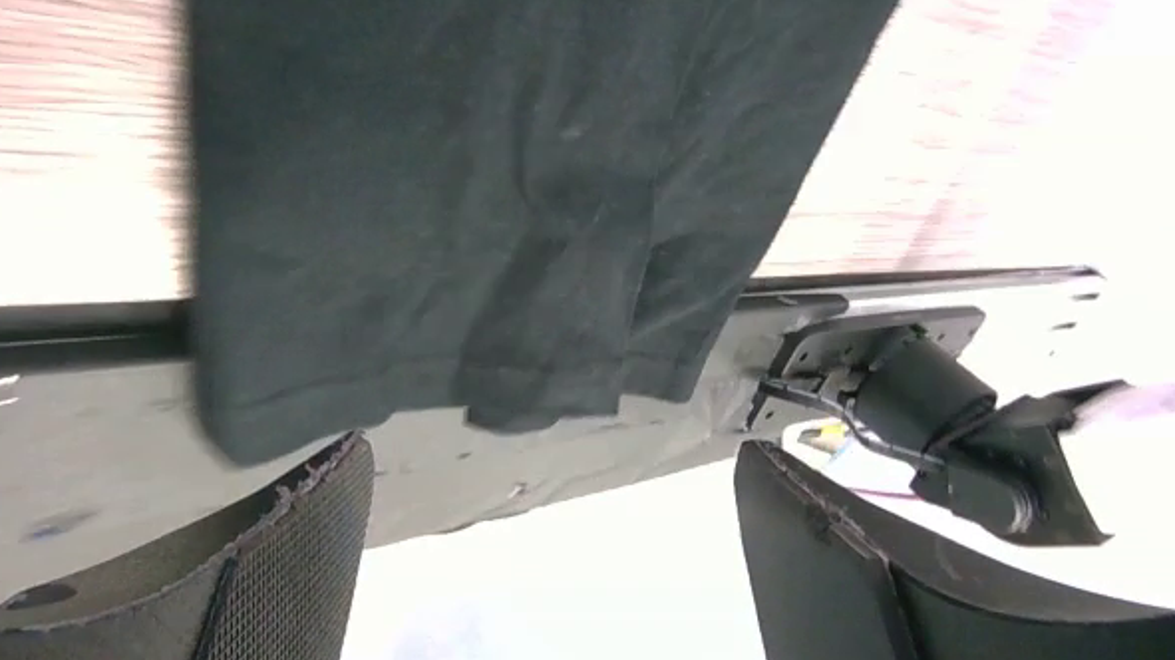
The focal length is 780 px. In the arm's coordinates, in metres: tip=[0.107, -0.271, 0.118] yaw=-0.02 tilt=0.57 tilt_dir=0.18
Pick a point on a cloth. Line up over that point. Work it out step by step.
Cloth: pixel (509, 120)
Going straight down, the gripper lands at: (356, 203)
Gap right in the image ≈ 0.048 m
Gap up in the image ≈ 0.012 m
Image right, in the arm's axes = (cos(yaw), sin(yaw)) = (cos(-0.02), sin(-0.02)) = (1.000, -0.020)
Image up, in the arm's axes = (-sin(yaw), cos(yaw)) = (0.020, 1.000)
Move = gap right × image right + gap up × image up = 0.048 × (1.000, -0.020) + 0.012 × (0.020, 1.000) = (0.048, 0.011) m
Goal = tip + move = (0.107, -0.271) + (0.048, 0.011) = (0.155, -0.260) m
Length of the move = √(0.048² + 0.011²) = 0.049 m
Lined up already (within 0.02 m)? 0.049 ≥ 0.02, so no
